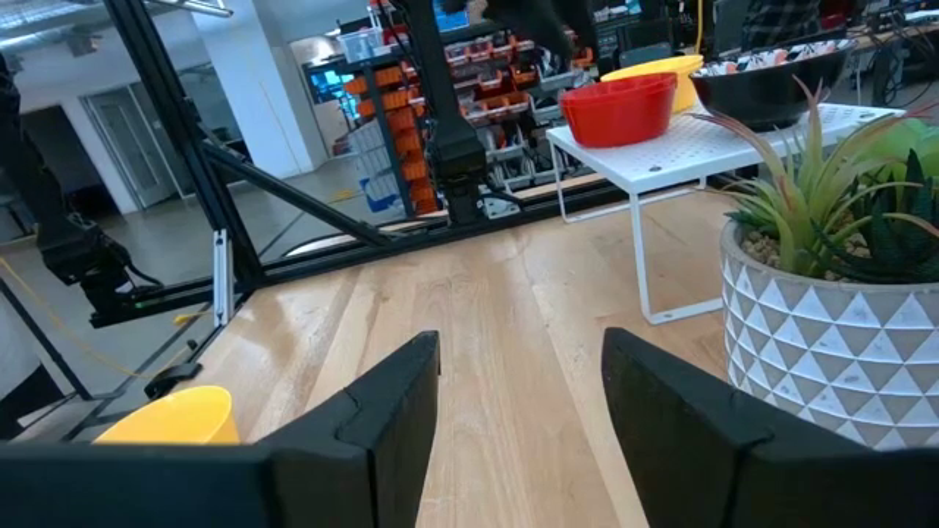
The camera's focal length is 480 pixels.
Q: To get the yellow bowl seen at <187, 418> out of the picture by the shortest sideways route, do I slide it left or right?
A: Left.
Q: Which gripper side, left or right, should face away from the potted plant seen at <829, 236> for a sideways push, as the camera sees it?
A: Left.
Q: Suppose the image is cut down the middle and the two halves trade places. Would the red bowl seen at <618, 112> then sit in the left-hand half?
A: Yes.
